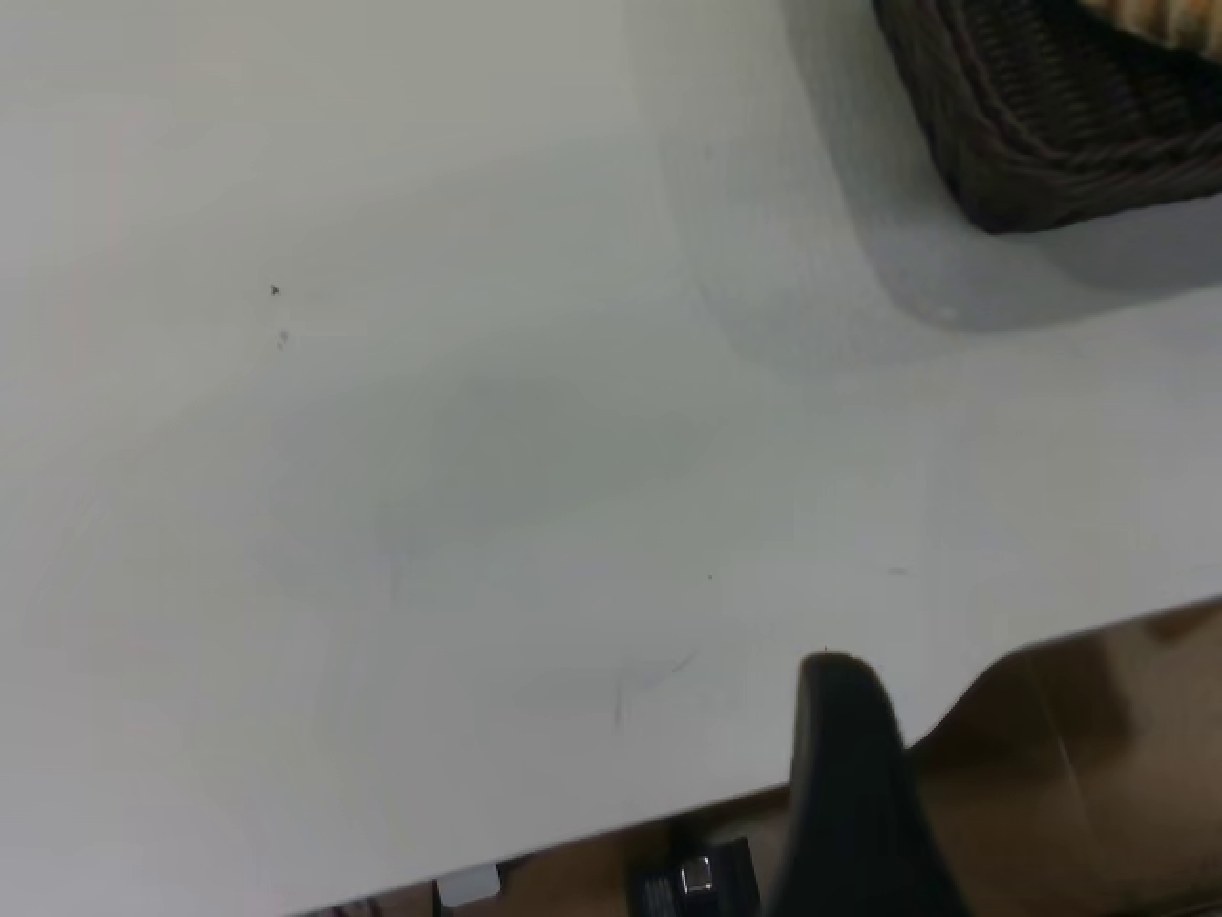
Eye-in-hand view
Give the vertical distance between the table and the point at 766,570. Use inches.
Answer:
It's 0.0 inches up.
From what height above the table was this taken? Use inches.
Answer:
It's 16.3 inches up.
